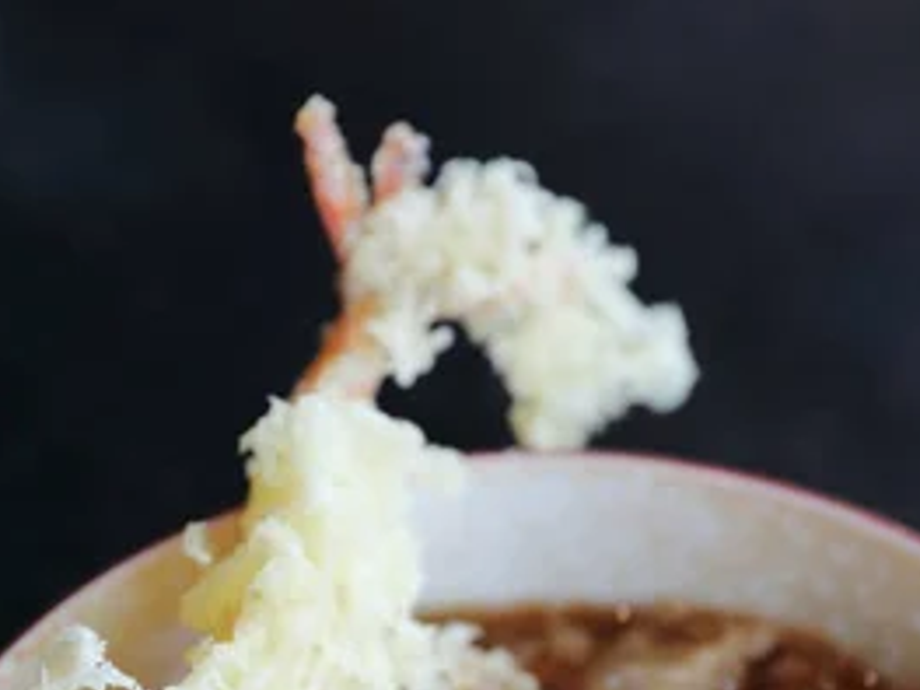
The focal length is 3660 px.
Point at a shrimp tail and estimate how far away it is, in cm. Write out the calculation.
Location: (334, 173)
Edge pixels: (313, 96), (344, 257)
Span in pixels = sqrt((344 - 313)^2 + (257 - 96)^2) = 164 px
Physical span ≈ 2.1 cm
Distance = focal length * physical span / span in pixels = 3660 * 2.1 / 164 = 46.9 cm
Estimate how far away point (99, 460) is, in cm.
57.8
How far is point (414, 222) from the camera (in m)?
0.457
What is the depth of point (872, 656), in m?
0.472
